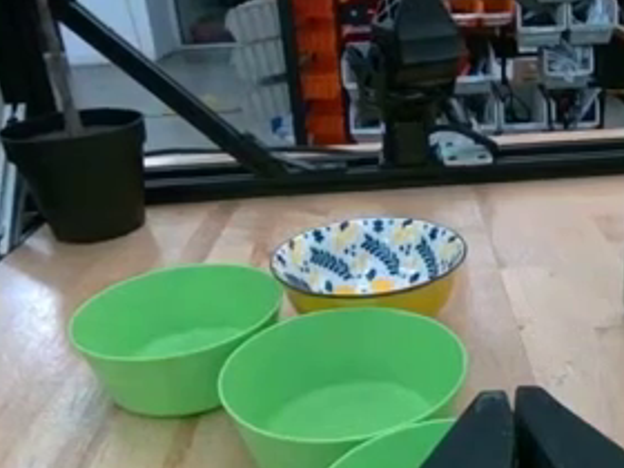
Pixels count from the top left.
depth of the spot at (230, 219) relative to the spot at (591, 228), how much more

4.8 inches behind.

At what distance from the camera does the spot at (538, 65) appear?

About 87.4 inches from the camera.

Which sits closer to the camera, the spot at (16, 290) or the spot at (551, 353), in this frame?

The spot at (551, 353), it seems.

